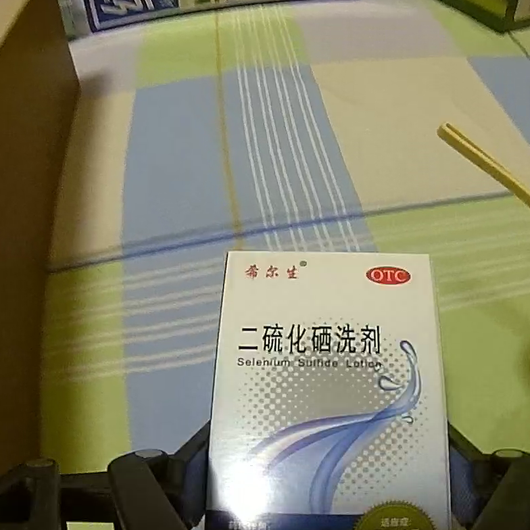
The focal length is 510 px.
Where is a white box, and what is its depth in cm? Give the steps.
Pixel: (328, 414)
Edge pixels: (212, 408), (445, 411)
Size in pixels = sqrt((445 - 212)^2 + (411 - 408)^2) = 233 px
Physical size ≈ 6.1 cm
Depth = focal length * physical size / size in pixels = 510 * 6.1 / 233 = 13.4 cm
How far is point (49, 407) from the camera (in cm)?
22.4
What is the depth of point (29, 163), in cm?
24.7
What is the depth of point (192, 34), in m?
0.41
